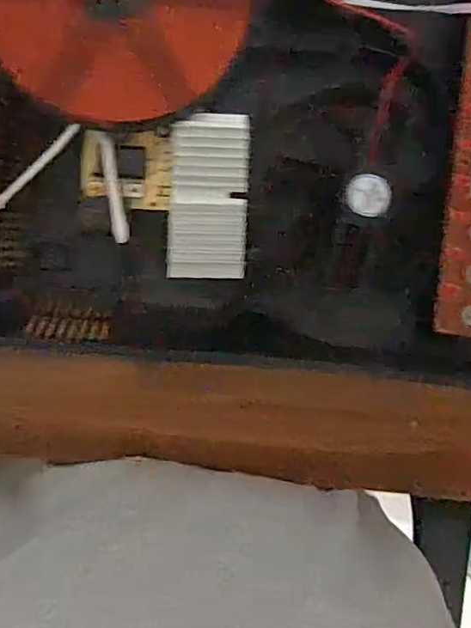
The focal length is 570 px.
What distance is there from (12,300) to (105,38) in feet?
0.525

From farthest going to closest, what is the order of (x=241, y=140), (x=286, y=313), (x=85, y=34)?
(x=286, y=313), (x=241, y=140), (x=85, y=34)

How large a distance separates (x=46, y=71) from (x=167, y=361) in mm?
185

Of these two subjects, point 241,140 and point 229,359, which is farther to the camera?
point 229,359

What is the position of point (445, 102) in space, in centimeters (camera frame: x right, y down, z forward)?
(12.8, -12.8, 32.9)

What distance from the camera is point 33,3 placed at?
0.277 meters

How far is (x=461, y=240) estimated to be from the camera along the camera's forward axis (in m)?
0.338

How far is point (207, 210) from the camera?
340 mm

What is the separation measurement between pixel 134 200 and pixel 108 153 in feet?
0.118

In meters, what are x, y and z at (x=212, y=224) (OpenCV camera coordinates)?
(-0.014, -0.055, 0.342)

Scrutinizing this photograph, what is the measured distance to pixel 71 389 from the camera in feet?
1.154

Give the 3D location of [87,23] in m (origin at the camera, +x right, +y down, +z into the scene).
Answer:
(-0.083, -0.161, 0.293)

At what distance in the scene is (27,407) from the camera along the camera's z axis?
1.145 ft

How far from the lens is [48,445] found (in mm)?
358

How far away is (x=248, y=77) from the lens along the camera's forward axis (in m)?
0.328

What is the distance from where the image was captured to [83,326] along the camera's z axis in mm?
351

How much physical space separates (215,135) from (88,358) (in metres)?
0.156

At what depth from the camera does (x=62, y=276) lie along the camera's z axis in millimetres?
342

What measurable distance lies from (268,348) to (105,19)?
0.221m

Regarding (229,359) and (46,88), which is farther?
(229,359)

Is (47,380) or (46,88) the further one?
(47,380)

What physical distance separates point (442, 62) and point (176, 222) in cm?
18.7

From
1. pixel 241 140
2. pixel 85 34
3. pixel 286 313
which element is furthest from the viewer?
pixel 286 313
